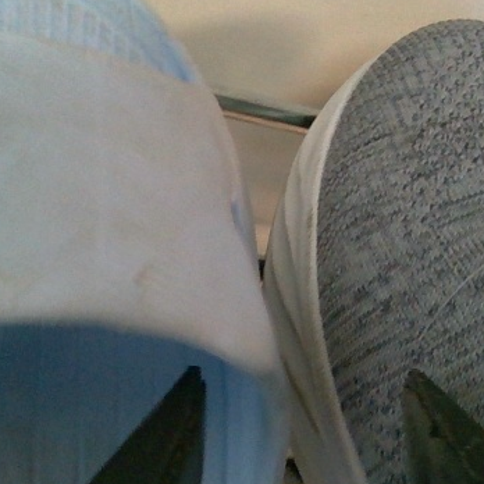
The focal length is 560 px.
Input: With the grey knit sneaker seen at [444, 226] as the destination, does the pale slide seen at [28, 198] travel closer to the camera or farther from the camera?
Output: farther
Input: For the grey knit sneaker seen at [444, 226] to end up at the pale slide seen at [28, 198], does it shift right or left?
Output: left
